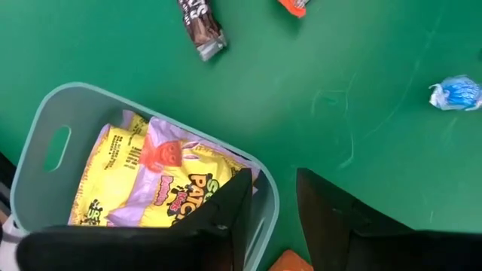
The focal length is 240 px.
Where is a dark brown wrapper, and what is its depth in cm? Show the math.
Position in the image: (201, 25)
Edge pixels: (188, 32), (214, 19)
Apparent size = √((214 − 188)² + (32 − 19)²) = 29 px
Real size ≈ 2.1 cm
Distance = focal length × real size ÷ apparent size = 240 × 2.1 ÷ 29 = 17.4 cm
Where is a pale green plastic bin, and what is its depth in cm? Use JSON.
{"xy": [79, 106], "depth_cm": 16.8}
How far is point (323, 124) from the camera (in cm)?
18.4
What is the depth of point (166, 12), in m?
0.196
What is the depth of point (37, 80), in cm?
21.5
